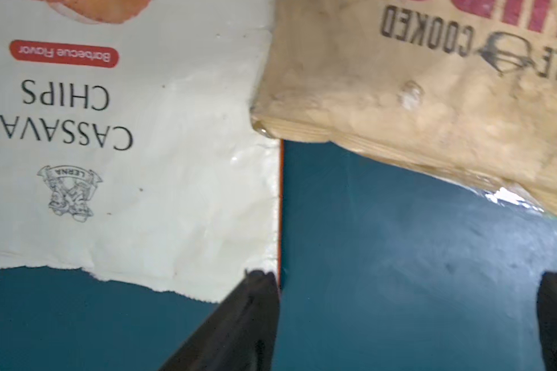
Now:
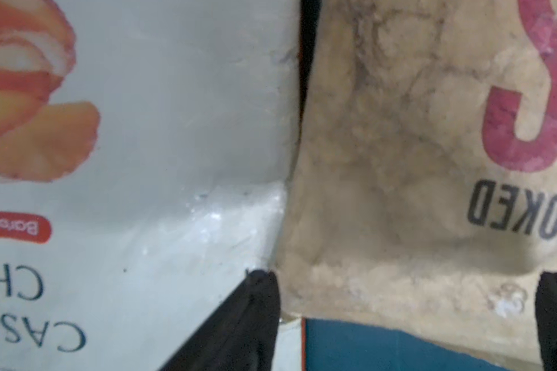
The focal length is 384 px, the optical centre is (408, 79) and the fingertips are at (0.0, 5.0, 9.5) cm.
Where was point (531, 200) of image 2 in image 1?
[420, 20]
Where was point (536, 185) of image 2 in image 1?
[423, 10]
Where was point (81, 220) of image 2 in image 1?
[139, 51]
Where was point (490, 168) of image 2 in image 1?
out of view
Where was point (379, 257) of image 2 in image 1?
[326, 62]
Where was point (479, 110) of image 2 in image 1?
out of view
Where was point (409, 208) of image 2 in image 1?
[343, 25]
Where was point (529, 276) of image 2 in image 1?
[423, 76]
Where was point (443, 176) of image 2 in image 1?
[365, 3]
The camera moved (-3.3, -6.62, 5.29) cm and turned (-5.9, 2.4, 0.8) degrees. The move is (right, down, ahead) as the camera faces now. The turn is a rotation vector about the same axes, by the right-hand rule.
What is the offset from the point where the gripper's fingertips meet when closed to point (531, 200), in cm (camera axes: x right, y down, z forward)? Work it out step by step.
Same point in image 1: (420, 20)
Lens distortion: small
With the camera's turn undone = (420, 20) rotated by (5.9, -2.4, -0.8) degrees = (403, -21)
Parallax in y = -21 - 200 = -221 px
Pixels from centre = -21 - 79 = -100 px
Depth = (focal length · move down - pixels from centre · move ahead) / parallax = (384 · (-6.62) - (-100) · 5.29) / (-221) = (-2542.08 - (-529)) / (-221) = -2013.08 / (-221) = 9.1 cm
Right of the camera ≈ 2.9 cm
Down from the camera ≈ 2.7 cm
Offset = (right, down, depth) - fingertips = (2.9, 2.7, 9.1) - (0.0, 5.0, 9.5) = (2.9, -2.3, -0.4) cm
Between the fingers? no
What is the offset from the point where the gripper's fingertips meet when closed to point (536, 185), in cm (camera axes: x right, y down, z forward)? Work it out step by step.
Same point in image 1: (423, 10)
Lens distortion: small
With the camera's turn undone = (423, 10) rotated by (5.9, -2.4, -0.8) degrees = (406, -32)
Parallax in y = -32 - 185 = -217 px
Pixels from centre = -32 - 79 = -111 px
Depth = (focal length · move down - pixels from centre · move ahead) / parallax = (384 · (-6.62) - (-111) · 5.29) / (-217) = (-2542.08 - (-587.19)) / (-217) = -1954.89 / (-217) = 9.0 cm
Right of the camera ≈ 3.0 cm
Down from the camera ≈ 2.3 cm
Offset = (right, down, depth) - fingertips = (3.0, 2.3, 9.0) - (0.0, 5.0, 9.5) = (3.0, -2.7, -0.5) cm
Between the fingers? no
